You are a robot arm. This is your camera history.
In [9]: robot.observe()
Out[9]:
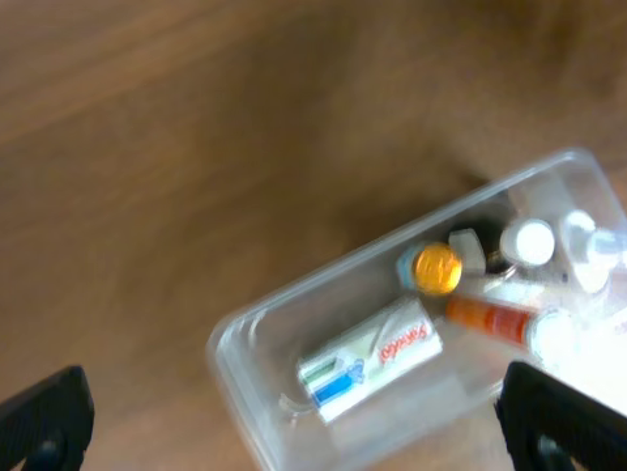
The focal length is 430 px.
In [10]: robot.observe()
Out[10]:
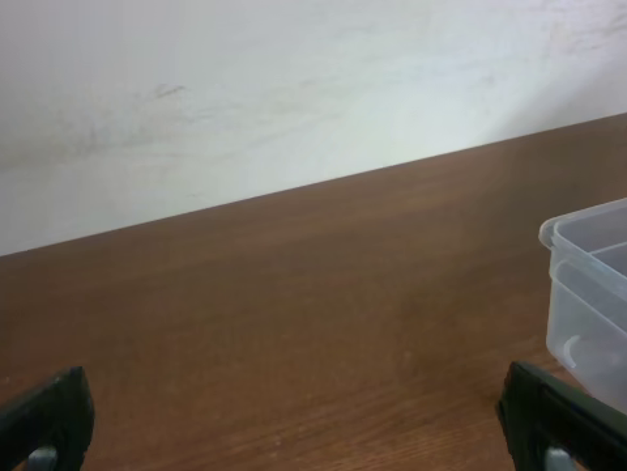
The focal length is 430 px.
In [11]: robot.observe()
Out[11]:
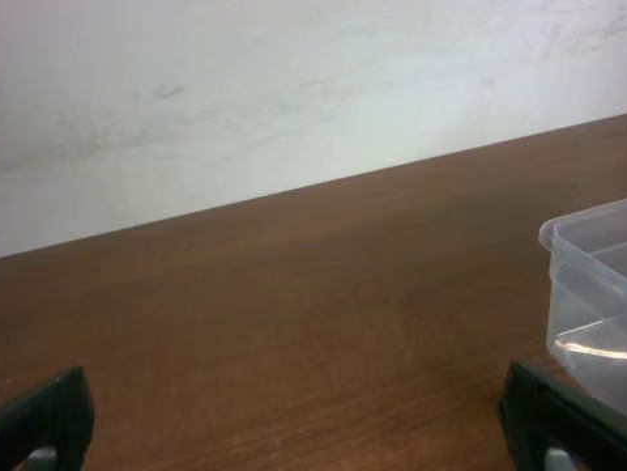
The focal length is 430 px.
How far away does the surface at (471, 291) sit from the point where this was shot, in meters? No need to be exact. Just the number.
0.38
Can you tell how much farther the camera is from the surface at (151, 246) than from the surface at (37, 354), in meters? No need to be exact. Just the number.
0.16
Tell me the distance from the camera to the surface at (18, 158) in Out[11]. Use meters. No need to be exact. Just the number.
0.54
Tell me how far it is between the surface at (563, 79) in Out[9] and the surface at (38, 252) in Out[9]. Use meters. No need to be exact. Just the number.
0.54
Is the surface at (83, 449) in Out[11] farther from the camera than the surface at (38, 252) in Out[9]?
no
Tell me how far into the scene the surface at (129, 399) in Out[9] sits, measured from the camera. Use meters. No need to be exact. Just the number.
0.37
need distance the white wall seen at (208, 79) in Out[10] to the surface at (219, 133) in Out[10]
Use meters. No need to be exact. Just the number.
0.07
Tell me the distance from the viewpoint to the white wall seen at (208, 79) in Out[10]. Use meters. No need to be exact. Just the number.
0.54
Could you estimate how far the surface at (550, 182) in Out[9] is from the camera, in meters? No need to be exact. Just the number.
0.36
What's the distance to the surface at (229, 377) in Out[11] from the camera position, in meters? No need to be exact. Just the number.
0.33
